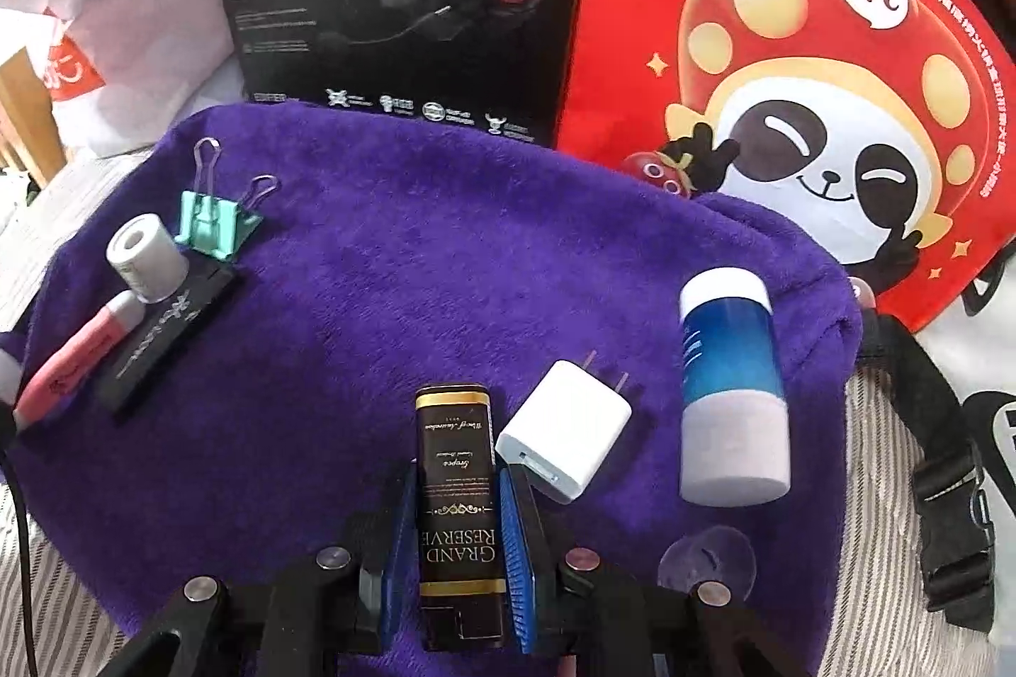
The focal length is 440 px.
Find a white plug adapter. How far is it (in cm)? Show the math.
Pixel: (561, 434)
Edges: (526, 400), (603, 459)
Size in pixels = √((603 − 526)² + (459 − 400)²) = 97 px
Physical size ≈ 2.6 cm
Depth = focal length × physical size ÷ size in pixels = 440 × 2.6 ÷ 97 = 11.8 cm
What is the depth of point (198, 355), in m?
0.149
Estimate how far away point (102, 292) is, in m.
0.159
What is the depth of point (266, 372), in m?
0.146
